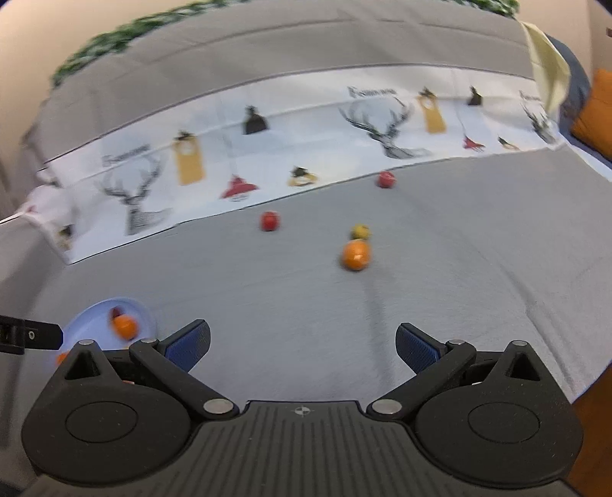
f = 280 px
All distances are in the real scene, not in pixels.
how far apart the point at (305, 57) and the point at (369, 382)
Reply in plain English. -> The vector from the point at (305, 57) to the point at (369, 382) has a length of 25.0 in.
Could you estimate how far the point at (305, 57) is from the camera? Reply in plain English. -> The point at (305, 57) is at a depth of 21.0 in.
Estimate the real-world distance between the point at (437, 309) and the point at (228, 291). Reply in plain English. -> The point at (228, 291) lies at a distance from the point at (437, 309) of about 10.6 in.
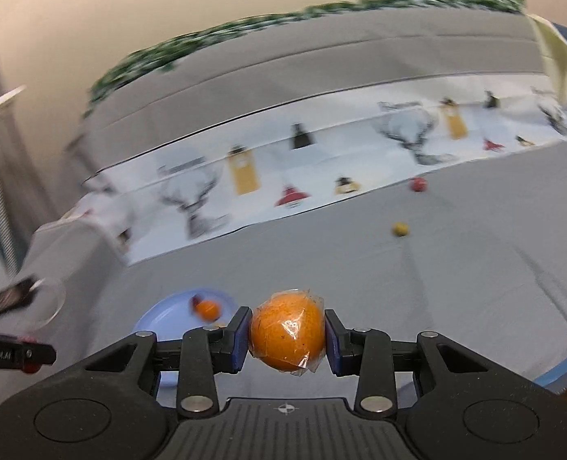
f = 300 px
how far apart the point at (372, 349) and the point at (320, 381)
Reply in plain English. -> The vector from the point at (372, 349) to the point at (320, 381) has a length of 11.5 in.
Could you estimate how far the point at (372, 349) is from the camera? Reply in plain English. -> The point at (372, 349) is at a depth of 3.2 in.
Estimate the real-world distance between the point at (279, 121) and the point at (277, 88). Reply in plain English. -> The point at (277, 88) lies at a distance from the point at (279, 121) of about 3.5 in.
